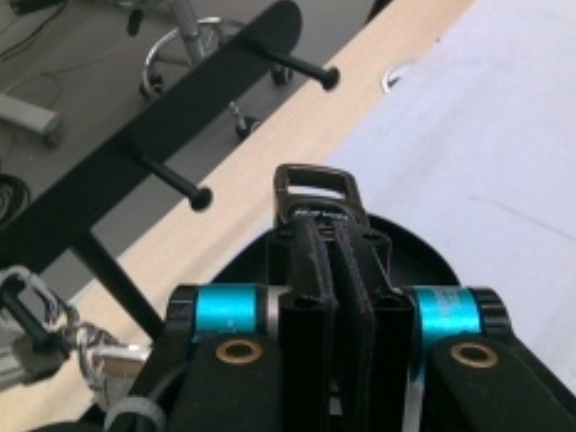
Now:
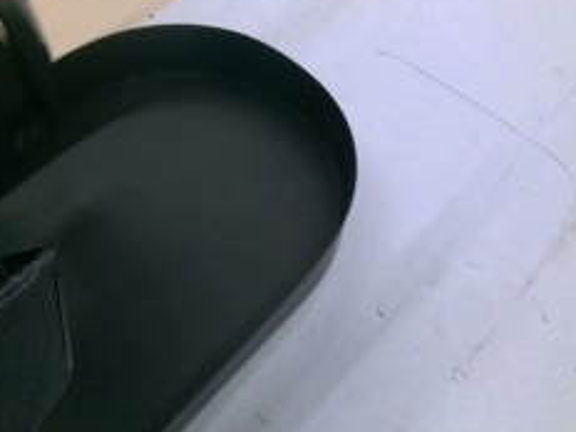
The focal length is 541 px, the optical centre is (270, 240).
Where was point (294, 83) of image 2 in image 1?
[409, 242]
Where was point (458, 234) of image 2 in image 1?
[558, 348]
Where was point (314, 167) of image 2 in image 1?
hidden
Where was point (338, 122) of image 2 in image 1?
[448, 272]
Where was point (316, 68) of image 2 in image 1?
[422, 219]
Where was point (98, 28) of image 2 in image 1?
[250, 205]
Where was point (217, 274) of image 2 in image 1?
hidden
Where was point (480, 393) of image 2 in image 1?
out of view
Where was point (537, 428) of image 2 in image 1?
out of view
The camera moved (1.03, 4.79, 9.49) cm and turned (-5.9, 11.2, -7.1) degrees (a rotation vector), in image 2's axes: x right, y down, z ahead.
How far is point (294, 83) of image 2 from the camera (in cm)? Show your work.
Match in image 1: (409, 242)
Lens distortion: small
With the camera's turn undone = (409, 242) rotated by (5.9, -11.2, 7.1) degrees = (303, 197)
Parallax in y = 197 - 83 = 114 px
Pixels from centre = 197 - 240 = -43 px
Depth = (focal length × move down - pixels from centre × move ahead) / parallax = (541 × 4.79 - (-43) × 9.49) / 114 = (2591.39 - (-408.07)) / 114 = 2999.46 / 114 = 26.3 cm
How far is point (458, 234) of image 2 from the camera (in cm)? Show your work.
Match in image 1: (558, 348)
Lens distortion: small
With the camera's turn undone = (558, 348) rotated by (5.9, -11.2, 7.1) degrees = (420, 310)
Parallax in y = 310 - 234 = 76 px
Pixels from centre = 310 - 240 = 70 px
Depth = (focal length × move down - pixels from centre × move ahead) / parallax = (541 × 4.79 - 70 × 9.49) / 76 = (2591.39 - 664.3) / 76 = 1927.09 / 76 = 25.4 cm
